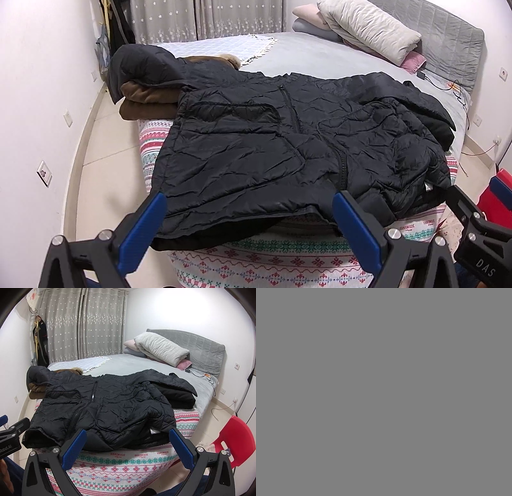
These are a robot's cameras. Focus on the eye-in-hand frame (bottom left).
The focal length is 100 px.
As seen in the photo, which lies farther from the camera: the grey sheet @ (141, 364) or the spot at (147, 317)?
the spot at (147, 317)
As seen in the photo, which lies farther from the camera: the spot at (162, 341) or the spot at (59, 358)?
the spot at (59, 358)
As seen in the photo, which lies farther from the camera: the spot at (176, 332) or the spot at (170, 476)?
the spot at (176, 332)
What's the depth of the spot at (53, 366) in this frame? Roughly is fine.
about 1.0 meters
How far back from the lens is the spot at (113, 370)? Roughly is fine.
about 0.9 meters
